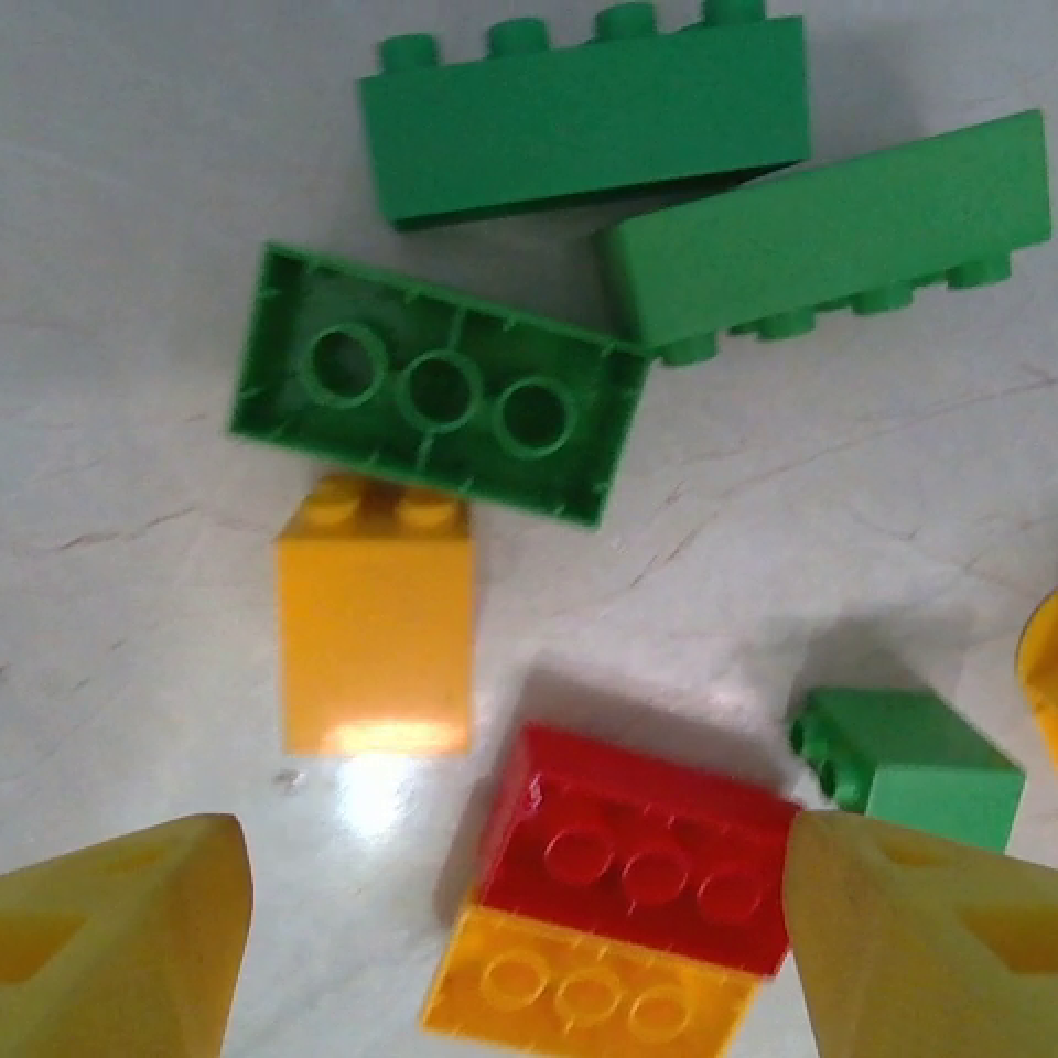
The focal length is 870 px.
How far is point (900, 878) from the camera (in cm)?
7.3
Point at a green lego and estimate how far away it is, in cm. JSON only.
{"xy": [380, 373], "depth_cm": 13.9}
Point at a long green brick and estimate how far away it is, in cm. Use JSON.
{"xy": [516, 131], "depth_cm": 12.2}
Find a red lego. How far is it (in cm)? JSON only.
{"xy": [616, 843], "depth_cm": 16.8}
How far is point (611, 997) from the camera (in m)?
0.177
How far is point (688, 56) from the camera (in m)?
0.120
